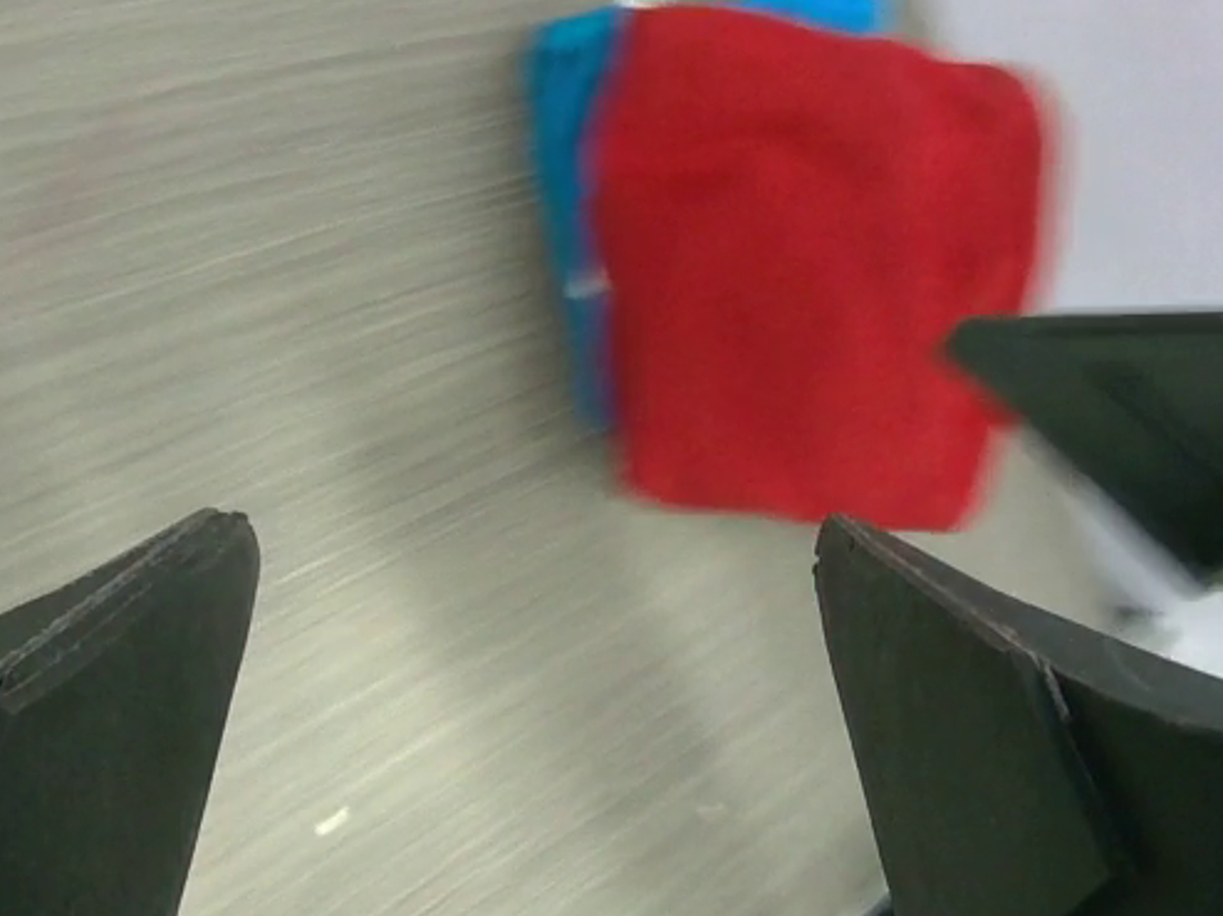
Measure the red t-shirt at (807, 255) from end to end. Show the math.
Actual size ≈ 20.4 cm
Opposite edges: (776, 512), (834, 35)
Size in pixels = √((834 - 776)² + (512 - 35)²) = 481 px
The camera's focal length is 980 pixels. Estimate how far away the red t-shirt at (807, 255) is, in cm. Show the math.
Depth = focal length · actual size / size in pixels = 980 · 20.4 / 481 = 41.6 cm
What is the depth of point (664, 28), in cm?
37.4
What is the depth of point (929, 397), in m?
0.437
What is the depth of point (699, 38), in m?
0.374
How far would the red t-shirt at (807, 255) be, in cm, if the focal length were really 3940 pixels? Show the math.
Depth = focal length · actual size / size in pixels = 3940 · 20.4 / 481 = 167.1 cm
